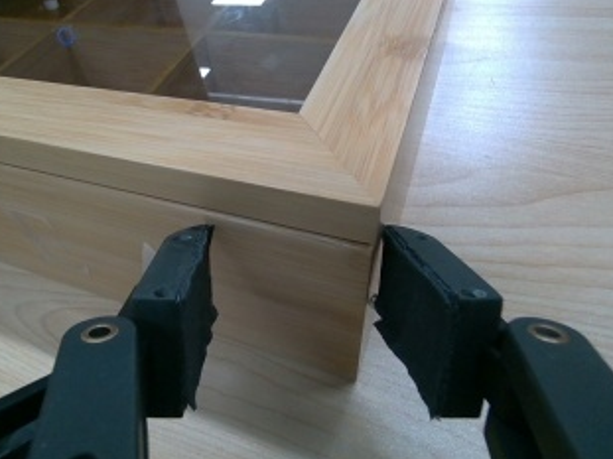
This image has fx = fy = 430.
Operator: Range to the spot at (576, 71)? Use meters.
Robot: The camera is 0.251 meters from the spot at (576, 71).
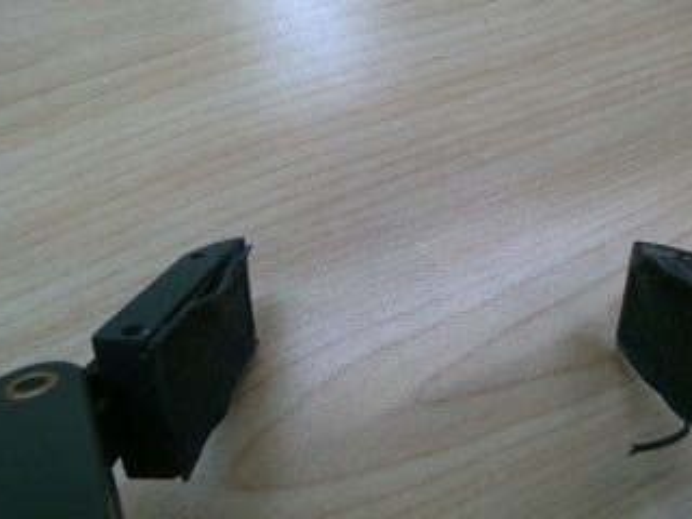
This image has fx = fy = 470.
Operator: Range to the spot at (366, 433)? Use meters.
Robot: The camera is 0.096 meters from the spot at (366, 433).
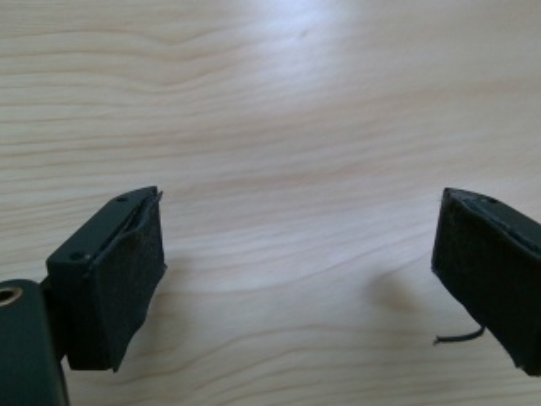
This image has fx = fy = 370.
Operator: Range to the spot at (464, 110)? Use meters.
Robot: The camera is 0.171 meters from the spot at (464, 110).
